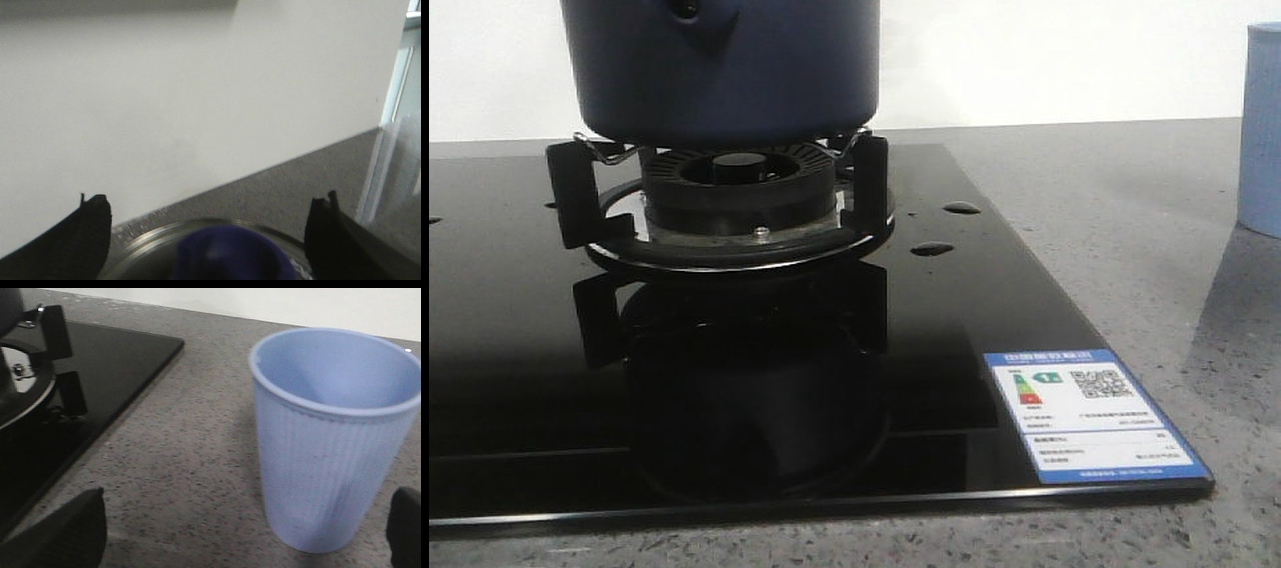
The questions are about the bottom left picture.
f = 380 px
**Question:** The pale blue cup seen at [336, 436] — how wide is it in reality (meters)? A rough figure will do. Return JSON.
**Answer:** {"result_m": 0.07}

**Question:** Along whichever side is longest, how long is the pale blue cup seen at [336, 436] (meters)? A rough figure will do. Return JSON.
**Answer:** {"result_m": 0.11}

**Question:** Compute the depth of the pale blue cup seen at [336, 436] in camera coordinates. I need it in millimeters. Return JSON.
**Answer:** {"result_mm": 153}

